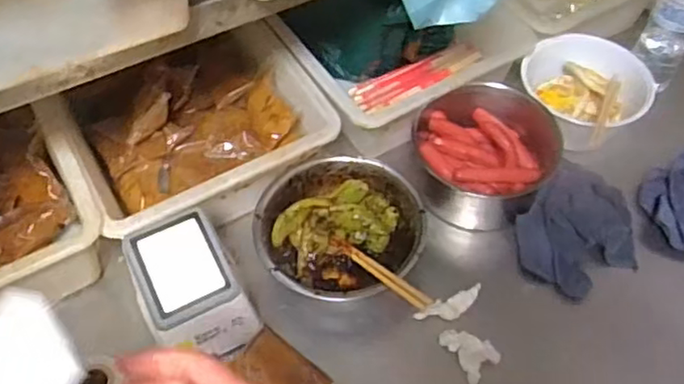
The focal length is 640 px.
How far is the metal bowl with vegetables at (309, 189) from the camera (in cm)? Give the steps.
Edges: (252, 228), (425, 228)
Actual size ≈ 19.6 cm
Size in pixels = 425 - 252 = 173 px
Depth = focal length × actual size / size in pixels = 640 × 19.6 / 173 = 72.5 cm
